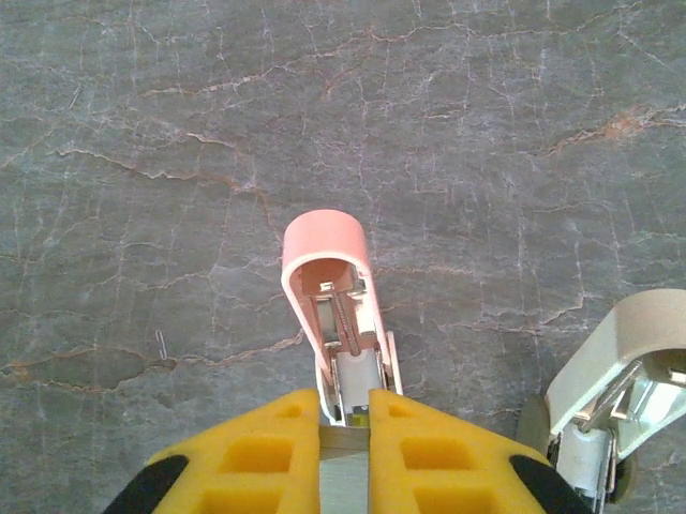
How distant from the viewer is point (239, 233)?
17.7cm

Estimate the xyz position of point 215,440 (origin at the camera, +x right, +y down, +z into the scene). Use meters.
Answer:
(-0.022, 0.031, 0.069)

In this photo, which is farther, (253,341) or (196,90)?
(196,90)

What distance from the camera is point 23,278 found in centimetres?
18.4

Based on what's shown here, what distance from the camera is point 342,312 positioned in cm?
12.2

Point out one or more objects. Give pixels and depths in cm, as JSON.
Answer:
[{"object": "stapler", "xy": [327, 269], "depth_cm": 10.6}, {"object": "staples", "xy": [162, 343], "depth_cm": 17.1}]

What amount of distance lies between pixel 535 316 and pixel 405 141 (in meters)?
0.087

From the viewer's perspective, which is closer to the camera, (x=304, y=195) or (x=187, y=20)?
(x=304, y=195)

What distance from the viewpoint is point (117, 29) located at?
0.210m

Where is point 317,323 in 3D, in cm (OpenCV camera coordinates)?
(-0.9, 2.1, 12.4)

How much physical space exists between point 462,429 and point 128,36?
23.4 cm

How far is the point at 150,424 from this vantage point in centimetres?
16.4

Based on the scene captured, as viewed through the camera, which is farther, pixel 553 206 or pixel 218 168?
pixel 218 168

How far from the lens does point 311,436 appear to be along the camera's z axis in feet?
0.230

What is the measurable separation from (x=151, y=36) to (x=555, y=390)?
23.3 cm

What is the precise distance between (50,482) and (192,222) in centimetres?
11.6

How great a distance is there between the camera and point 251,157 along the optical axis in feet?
0.606

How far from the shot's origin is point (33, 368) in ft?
0.572
